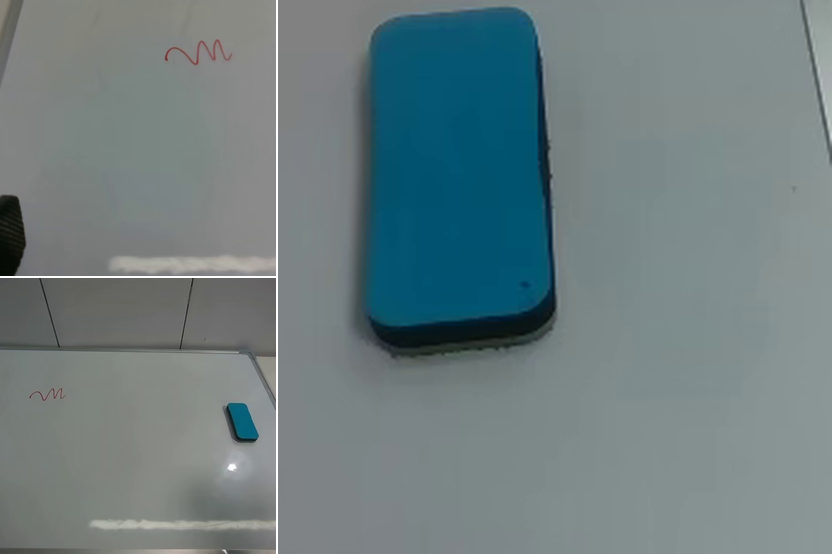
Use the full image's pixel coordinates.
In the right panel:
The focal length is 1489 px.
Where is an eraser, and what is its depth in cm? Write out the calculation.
Location: (456, 175)
Endpoints: (364, 185), (548, 175)
Apparent size = √((548 − 364)² + (185 − 175)²) = 184 px
True size ≈ 5.2 cm
Distance from the camera = focal length × true size ÷ apparent size = 1489 × 5.2 ÷ 184 = 42.1 cm
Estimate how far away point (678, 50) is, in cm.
48.2
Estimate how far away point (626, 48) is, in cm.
48.3
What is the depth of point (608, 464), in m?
0.389
